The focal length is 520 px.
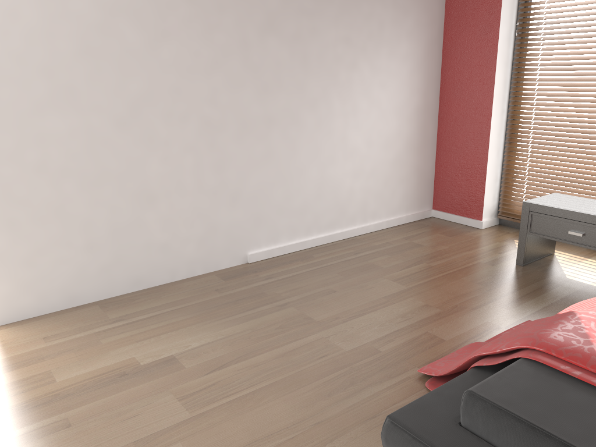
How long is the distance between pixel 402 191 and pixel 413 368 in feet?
7.42

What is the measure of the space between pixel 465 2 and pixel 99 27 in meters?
2.73

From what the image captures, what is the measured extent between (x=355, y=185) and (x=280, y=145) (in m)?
0.77

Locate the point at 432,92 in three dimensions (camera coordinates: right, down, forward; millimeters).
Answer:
(1094, -1070, 4207)

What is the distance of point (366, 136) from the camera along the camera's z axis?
3869 mm

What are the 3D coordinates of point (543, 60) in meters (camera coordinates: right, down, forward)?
(1.76, -1.17, 3.70)

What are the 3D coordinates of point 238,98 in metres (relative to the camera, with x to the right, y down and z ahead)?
(-0.36, -0.77, 3.15)

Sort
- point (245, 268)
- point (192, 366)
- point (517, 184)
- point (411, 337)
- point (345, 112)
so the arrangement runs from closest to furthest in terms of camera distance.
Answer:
point (192, 366), point (411, 337), point (245, 268), point (345, 112), point (517, 184)

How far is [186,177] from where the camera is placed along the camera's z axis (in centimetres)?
306

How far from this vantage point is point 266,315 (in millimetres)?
2690

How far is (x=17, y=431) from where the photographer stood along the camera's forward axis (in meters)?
1.83

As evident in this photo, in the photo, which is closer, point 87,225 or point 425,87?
point 87,225

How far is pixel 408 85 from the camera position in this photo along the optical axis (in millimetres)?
4021

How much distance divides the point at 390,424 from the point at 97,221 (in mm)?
1938

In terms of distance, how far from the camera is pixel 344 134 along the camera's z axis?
3733mm

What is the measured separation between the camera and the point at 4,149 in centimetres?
246

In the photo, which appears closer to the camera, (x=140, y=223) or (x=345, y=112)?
(x=140, y=223)

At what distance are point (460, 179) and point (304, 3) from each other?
192cm

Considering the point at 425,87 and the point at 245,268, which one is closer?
the point at 245,268

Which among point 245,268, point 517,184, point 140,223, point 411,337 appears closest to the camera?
point 411,337

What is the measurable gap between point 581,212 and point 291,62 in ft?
6.47

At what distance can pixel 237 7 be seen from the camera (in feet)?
9.91

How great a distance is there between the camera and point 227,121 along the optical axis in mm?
3141
